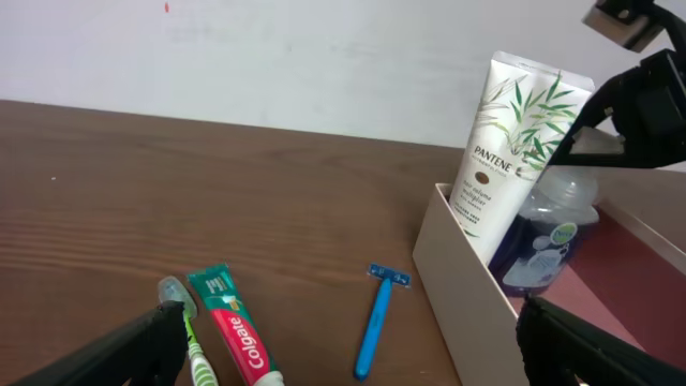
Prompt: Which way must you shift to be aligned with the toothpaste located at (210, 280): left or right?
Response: Left

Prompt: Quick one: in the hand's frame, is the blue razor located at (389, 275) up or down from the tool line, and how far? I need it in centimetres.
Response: 14.6 cm down

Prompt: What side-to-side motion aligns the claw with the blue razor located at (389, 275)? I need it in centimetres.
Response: 4.2 cm to the right

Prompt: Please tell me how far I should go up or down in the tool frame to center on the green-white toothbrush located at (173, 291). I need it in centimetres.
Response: 10.9 cm down

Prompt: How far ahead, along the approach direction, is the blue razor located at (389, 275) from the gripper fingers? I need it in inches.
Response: 7.7 in

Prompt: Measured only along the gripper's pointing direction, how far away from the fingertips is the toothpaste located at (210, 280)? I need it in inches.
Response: 6.2 in

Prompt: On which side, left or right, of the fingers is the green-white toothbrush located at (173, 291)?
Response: Left

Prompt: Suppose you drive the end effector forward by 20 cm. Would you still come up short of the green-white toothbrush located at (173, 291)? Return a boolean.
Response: False

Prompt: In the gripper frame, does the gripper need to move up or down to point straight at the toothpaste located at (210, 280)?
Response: Down

